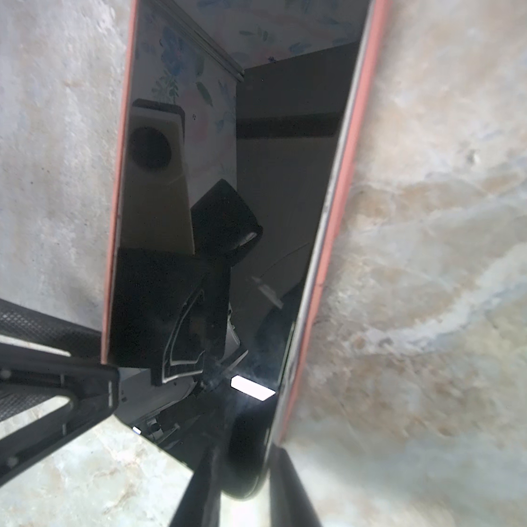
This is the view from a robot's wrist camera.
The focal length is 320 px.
Q: Where do I need to move, side to side and up and down, to be pointing at the phone in meters?
A: right 0.002 / up 0.094
Q: How far away from the viewer does the phone sit in meters? Just the number.
A: 0.094
